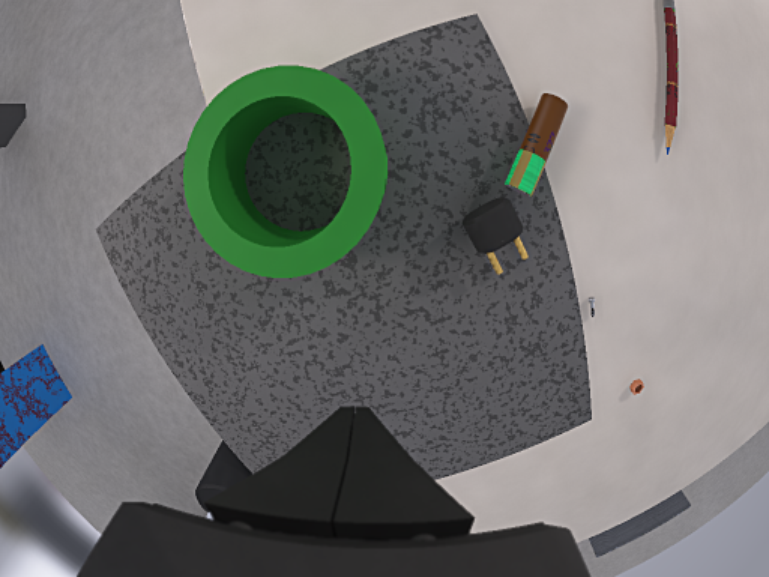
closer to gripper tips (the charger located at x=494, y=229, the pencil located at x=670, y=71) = the charger
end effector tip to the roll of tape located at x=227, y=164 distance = 15 cm
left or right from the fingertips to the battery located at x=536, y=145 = right
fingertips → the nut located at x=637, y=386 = 29 cm
